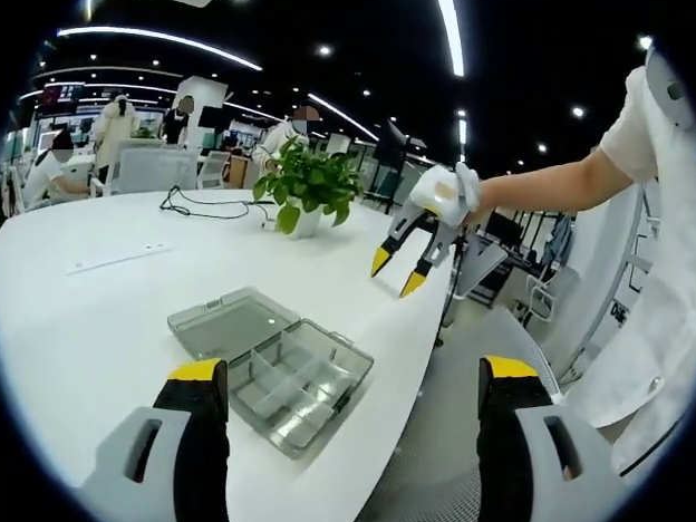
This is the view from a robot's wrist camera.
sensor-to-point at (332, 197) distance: 69 cm
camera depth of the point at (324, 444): 19 cm
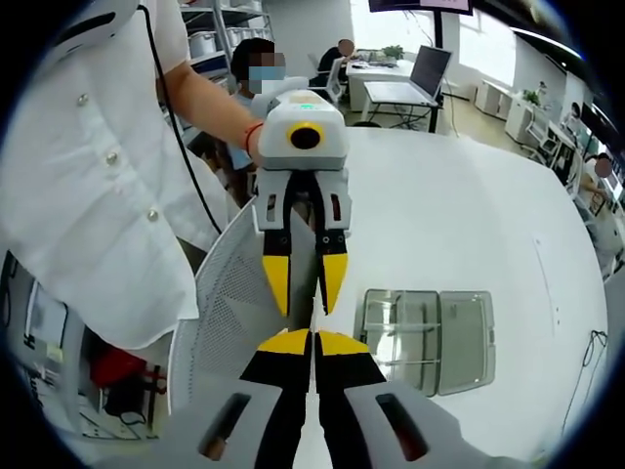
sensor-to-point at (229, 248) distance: 25 cm
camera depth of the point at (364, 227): 40 cm
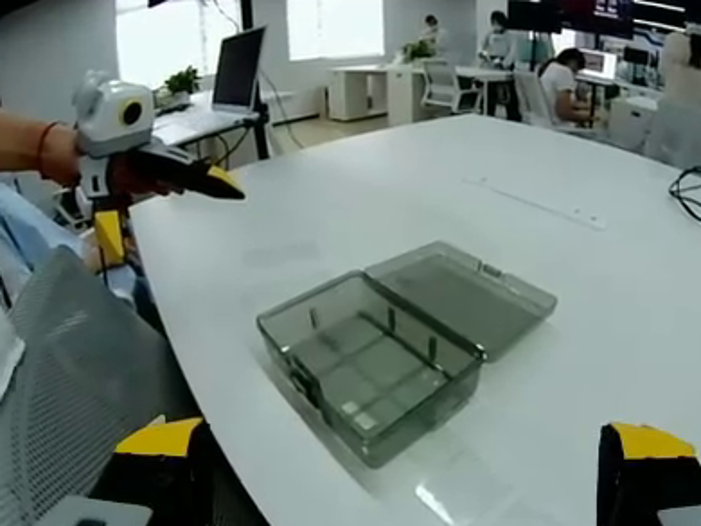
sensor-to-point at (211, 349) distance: 36 cm
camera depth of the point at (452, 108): 335 cm
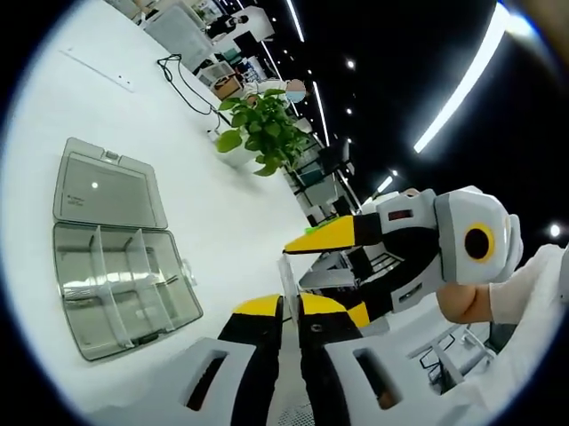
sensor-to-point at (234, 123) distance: 54 cm
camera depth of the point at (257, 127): 55 cm
